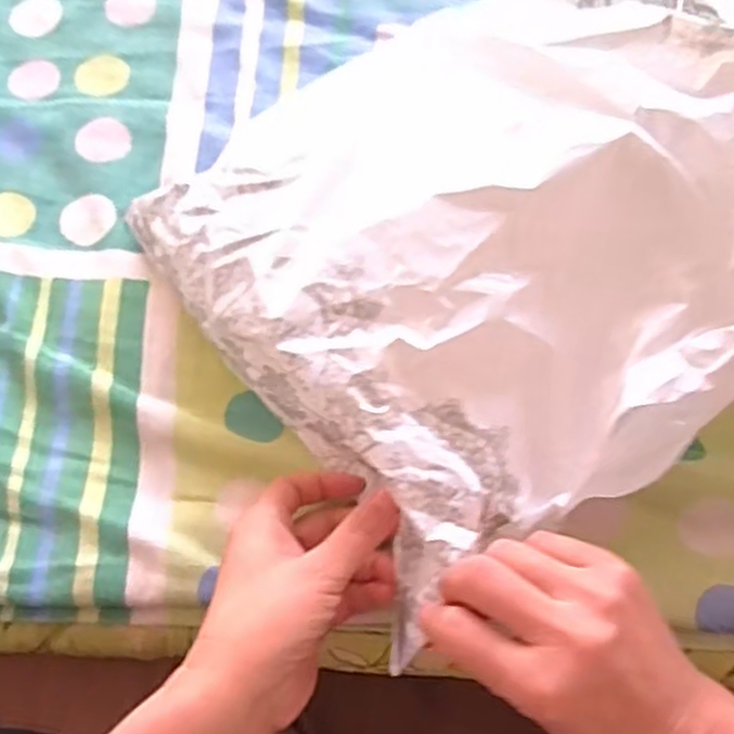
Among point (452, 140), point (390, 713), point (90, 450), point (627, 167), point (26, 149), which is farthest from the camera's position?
point (390, 713)

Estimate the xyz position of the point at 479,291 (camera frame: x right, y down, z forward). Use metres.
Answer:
(0.053, -0.032, 0.360)

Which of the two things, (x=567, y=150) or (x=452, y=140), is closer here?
(x=567, y=150)

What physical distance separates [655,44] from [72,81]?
15.66 inches

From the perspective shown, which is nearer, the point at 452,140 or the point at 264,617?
the point at 264,617

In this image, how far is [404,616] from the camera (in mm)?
347

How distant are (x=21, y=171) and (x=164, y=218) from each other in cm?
14.0

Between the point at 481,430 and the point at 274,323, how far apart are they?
111 mm

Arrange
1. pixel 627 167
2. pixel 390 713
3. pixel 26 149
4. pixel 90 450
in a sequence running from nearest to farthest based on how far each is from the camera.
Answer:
pixel 627 167 < pixel 90 450 < pixel 26 149 < pixel 390 713

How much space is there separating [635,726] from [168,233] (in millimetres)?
356

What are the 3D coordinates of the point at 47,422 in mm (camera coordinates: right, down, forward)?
(-177, 35, 474)

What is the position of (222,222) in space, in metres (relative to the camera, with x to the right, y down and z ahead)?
(-0.072, -0.072, 0.442)

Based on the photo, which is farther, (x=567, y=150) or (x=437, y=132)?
(x=437, y=132)

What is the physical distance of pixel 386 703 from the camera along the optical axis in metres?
0.803

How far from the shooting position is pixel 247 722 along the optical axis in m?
0.316

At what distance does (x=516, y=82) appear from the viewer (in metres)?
0.405

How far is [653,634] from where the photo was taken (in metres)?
0.297

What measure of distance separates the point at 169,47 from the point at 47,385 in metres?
0.257

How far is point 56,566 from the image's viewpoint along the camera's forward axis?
0.431 m

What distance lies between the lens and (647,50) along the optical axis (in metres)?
0.371

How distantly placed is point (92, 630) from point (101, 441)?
0.104 meters

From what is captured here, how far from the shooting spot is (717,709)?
29.6 cm

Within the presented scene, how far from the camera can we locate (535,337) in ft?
1.175
